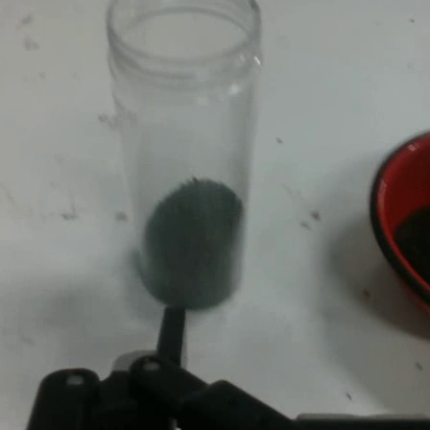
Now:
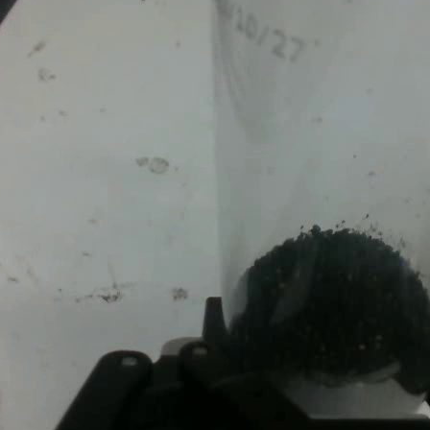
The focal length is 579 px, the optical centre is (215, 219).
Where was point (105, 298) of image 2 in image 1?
[65, 216]
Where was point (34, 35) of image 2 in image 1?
[22, 10]
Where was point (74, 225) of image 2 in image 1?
[45, 162]
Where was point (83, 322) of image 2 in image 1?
[47, 232]
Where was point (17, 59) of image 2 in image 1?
[7, 29]
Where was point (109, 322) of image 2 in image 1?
[66, 234]
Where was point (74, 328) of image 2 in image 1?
[39, 236]
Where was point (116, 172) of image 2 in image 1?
[81, 125]
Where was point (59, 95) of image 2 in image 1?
[39, 61]
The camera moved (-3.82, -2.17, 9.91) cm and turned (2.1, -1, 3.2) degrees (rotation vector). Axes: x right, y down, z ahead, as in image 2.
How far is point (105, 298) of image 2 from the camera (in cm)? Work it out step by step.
Same point in image 1: (65, 216)
Lens distortion: small
Corrected for the turn = (65, 216) rotated by (-2.1, 1, -3.2) degrees = (76, 245)
Parallax in y = 245 - 298 = -53 px
Pixels from centre = 245 - 219 = 26 px
Depth = (focal length * move down - pixels from centre * move ahead) / parallax = (579 * (-2.17) - 26 * 9.91) / (-53) = (-1256.43 - 257.66) / (-53) = -1514.09 / (-53) = 28.6 cm
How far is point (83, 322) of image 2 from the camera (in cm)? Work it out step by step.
Same point in image 1: (47, 232)
Lens distortion: small
Corrected for the turn = (47, 232) rotated by (-2.1, 1, -3.2) degrees = (59, 262)
Parallax in y = 262 - 322 = -60 px
Pixels from centre = 262 - 219 = 43 px
Depth = (focal length * move down - pixels from centre * move ahead) / parallax = (579 * (-2.17) - 43 * 9.91) / (-60) = (-1256.43 - 426.13) / (-60) = -1682.56 / (-60) = 28.0 cm
